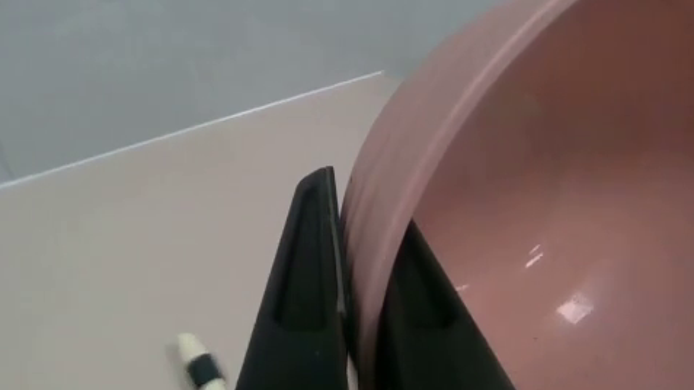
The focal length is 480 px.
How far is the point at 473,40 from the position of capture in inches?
3.42

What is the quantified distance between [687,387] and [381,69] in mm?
804

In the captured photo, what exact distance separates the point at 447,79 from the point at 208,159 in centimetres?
58.3

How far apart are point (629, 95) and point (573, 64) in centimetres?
2.2

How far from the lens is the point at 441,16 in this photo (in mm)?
931

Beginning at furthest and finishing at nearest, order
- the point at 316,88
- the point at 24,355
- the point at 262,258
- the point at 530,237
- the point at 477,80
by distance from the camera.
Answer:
the point at 316,88, the point at 262,258, the point at 24,355, the point at 530,237, the point at 477,80

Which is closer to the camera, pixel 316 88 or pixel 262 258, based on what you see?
pixel 262 258

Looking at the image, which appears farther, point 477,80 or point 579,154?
point 579,154

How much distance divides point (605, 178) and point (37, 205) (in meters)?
0.552

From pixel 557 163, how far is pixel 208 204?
0.463 meters

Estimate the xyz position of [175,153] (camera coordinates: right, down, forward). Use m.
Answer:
(-0.229, -0.055, 0.623)

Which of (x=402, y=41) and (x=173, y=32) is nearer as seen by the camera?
(x=173, y=32)

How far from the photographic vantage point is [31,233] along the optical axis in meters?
0.470

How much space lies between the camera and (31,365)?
0.354 metres

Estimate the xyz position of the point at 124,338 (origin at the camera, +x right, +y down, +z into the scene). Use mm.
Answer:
(-188, 121, 387)

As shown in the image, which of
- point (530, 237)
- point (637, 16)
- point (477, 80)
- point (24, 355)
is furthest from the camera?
point (24, 355)

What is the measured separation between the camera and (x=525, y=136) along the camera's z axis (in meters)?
0.141

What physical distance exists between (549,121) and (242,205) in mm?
458

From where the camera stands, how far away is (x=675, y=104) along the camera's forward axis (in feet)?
0.457

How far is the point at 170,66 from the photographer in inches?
23.44

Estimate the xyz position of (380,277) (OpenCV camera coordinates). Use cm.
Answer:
(0.5, 1.3, 7.7)

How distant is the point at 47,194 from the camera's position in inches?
20.61

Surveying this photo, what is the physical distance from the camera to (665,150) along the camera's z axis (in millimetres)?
148
